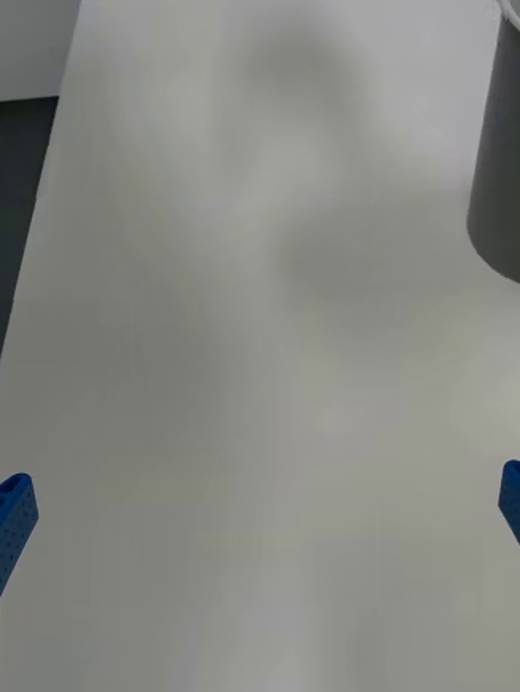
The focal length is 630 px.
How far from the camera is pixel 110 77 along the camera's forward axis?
768 mm

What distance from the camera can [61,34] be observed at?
1.784 meters

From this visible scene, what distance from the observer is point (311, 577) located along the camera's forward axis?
0.432 m

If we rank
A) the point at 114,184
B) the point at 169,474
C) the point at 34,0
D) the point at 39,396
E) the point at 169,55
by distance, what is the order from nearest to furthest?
the point at 169,474 → the point at 39,396 → the point at 114,184 → the point at 169,55 → the point at 34,0

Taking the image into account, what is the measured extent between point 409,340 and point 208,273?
0.634 ft

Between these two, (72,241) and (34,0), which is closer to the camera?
(72,241)

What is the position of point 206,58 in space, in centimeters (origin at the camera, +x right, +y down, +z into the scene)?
(-7.0, -37.5, 79.3)

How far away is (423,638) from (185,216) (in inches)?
16.80

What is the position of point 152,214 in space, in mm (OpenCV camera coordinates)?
(-109, -134, 630)

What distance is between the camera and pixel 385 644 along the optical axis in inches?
16.06

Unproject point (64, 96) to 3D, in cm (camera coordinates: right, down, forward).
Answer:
(-23.9, -30.5, 74.9)

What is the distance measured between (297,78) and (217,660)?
64.5 centimetres

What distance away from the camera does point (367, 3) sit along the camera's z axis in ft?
2.820

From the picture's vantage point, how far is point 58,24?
5.773 feet

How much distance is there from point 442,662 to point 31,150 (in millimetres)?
1828

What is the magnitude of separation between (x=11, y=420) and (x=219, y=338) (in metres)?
0.178

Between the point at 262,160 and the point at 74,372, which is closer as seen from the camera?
the point at 74,372

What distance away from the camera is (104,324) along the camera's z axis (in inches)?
21.70

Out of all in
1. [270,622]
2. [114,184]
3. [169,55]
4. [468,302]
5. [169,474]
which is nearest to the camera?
[270,622]

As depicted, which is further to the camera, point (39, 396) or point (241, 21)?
point (241, 21)

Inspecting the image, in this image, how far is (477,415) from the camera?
49.5 centimetres

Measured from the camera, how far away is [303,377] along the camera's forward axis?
0.522 meters

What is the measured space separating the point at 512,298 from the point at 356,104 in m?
0.320
